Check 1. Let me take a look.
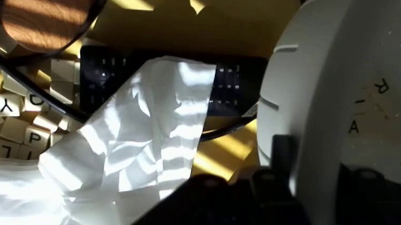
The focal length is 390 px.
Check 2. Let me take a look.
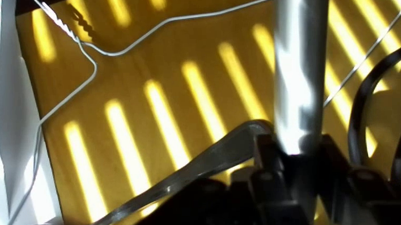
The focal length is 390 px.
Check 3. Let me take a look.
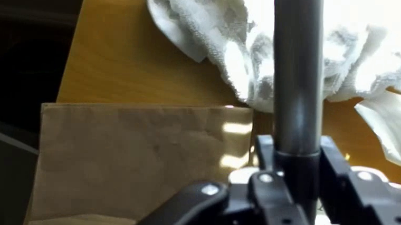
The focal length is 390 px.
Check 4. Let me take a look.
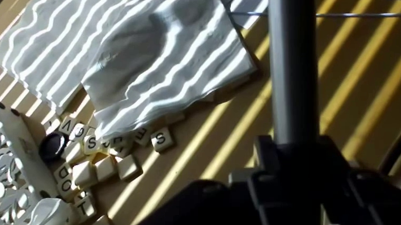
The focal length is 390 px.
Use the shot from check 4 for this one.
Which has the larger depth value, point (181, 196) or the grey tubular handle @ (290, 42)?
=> the grey tubular handle @ (290, 42)
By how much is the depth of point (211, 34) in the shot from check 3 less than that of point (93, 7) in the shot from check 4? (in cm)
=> 17.4cm
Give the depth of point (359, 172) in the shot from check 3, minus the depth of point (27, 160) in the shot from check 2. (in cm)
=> -11.8cm
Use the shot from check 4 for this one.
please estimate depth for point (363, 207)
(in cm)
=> around 10.5cm
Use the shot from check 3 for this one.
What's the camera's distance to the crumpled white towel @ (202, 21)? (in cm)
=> around 29.6cm
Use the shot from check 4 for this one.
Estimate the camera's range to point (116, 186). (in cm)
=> around 35.1cm
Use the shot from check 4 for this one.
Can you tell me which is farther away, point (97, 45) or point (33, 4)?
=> point (33, 4)
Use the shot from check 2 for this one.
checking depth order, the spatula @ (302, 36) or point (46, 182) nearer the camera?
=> the spatula @ (302, 36)
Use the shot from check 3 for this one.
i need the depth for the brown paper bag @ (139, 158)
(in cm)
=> around 30.1cm
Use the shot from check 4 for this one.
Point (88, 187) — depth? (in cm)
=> around 36.0cm
